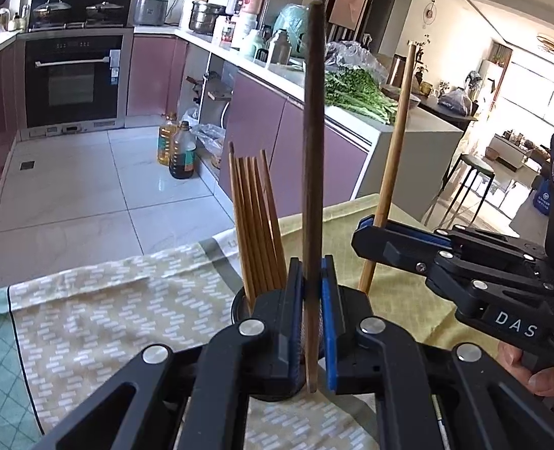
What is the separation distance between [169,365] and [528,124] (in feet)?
23.317

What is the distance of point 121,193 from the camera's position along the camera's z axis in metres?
1.606

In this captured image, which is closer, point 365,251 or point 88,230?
point 365,251

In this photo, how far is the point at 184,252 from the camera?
1.320 feet

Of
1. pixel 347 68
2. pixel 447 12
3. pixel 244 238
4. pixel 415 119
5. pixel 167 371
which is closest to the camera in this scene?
pixel 167 371

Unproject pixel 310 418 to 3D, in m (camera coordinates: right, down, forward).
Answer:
(0.027, 0.190, 0.260)

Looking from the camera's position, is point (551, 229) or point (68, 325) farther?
point (68, 325)

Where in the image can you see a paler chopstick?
[395, 147]

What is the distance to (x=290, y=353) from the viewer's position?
77 millimetres

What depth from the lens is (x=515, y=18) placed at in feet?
10.197

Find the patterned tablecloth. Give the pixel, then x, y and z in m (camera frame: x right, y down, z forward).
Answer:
(104, 315), at (-0.188, 0.102, 0.293)

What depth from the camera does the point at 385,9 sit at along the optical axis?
3458 millimetres

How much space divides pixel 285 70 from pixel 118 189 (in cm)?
112.9

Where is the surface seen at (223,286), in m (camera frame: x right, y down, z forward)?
(-0.066, 0.077, 0.377)

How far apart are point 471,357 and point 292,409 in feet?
0.835

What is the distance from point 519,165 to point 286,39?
4337 mm

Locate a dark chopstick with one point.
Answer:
(313,163)

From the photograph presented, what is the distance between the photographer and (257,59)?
1283 mm

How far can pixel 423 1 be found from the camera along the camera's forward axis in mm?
3450

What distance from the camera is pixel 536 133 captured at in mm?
4482
